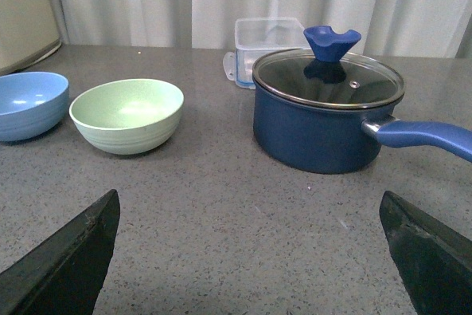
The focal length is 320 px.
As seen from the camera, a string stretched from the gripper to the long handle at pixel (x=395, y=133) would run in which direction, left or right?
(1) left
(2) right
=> (2)
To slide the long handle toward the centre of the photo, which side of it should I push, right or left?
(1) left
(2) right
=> (2)
